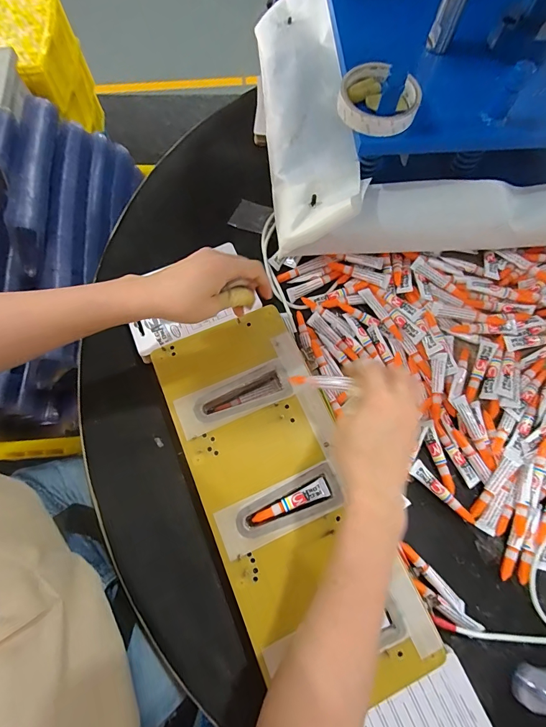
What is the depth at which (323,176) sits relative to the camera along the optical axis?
447 millimetres

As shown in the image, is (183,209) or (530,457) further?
(183,209)

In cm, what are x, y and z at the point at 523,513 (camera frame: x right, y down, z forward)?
(28.4, 17.0, 40.3)

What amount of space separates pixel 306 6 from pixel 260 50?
90 mm

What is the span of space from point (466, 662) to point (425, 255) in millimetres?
484

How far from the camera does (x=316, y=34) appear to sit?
52.3 cm

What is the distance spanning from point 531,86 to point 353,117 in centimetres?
24.9

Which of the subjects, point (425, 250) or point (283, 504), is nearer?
point (283, 504)

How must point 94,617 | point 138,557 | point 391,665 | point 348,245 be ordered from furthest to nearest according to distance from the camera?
point 348,245
point 138,557
point 391,665
point 94,617

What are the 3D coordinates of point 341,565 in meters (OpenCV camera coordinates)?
(0.050, 0.146, 0.257)

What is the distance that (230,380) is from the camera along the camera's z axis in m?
0.420

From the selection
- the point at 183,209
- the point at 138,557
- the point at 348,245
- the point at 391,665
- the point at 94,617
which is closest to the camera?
the point at 94,617

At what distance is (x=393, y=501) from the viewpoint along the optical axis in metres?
0.264

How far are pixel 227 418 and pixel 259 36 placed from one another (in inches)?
23.63

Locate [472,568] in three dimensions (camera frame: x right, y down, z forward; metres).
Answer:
(0.227, 0.233, 0.404)

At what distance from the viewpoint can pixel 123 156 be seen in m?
0.647

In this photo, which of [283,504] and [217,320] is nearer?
[283,504]

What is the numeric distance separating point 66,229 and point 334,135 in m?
0.401

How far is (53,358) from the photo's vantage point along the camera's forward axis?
1.497 feet

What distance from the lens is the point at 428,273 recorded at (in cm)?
49.3

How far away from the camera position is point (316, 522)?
0.375 meters

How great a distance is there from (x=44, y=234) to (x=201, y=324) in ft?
0.845

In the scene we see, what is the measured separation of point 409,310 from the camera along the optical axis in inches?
18.63
